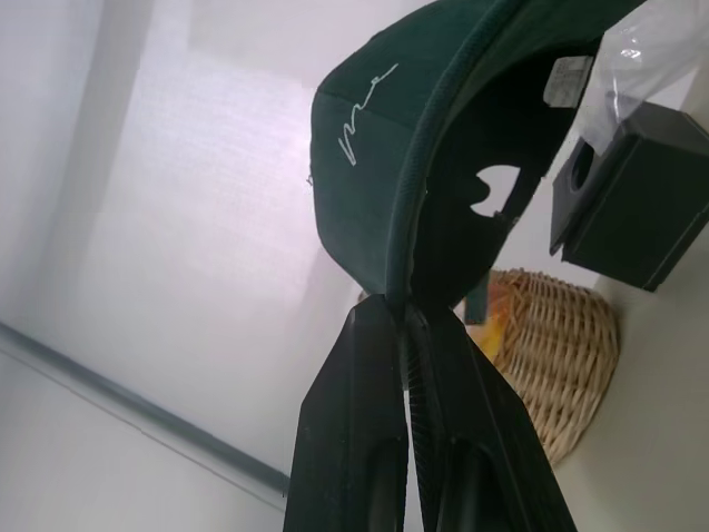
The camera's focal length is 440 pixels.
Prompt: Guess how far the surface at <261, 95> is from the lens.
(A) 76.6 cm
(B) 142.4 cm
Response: (A) 76.6 cm

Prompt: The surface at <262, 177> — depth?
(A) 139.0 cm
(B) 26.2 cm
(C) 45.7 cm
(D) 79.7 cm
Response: (D) 79.7 cm

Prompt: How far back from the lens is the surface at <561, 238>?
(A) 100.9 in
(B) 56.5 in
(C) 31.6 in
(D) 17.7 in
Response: (D) 17.7 in

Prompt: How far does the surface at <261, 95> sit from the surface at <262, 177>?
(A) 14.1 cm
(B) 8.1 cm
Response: (A) 14.1 cm

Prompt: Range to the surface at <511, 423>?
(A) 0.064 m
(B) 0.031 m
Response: (A) 0.064 m

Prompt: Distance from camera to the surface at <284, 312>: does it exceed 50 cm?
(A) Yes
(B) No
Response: (A) Yes

